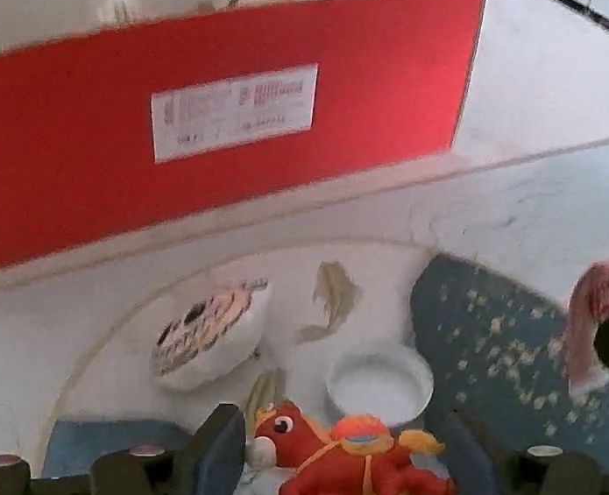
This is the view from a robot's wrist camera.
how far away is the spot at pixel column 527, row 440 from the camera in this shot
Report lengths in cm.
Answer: 23.3 centimeters
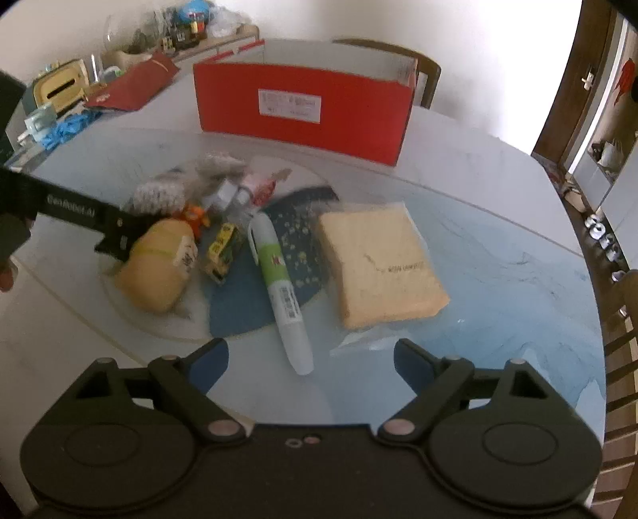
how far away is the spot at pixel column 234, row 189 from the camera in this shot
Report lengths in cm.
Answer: 25.1 centimeters
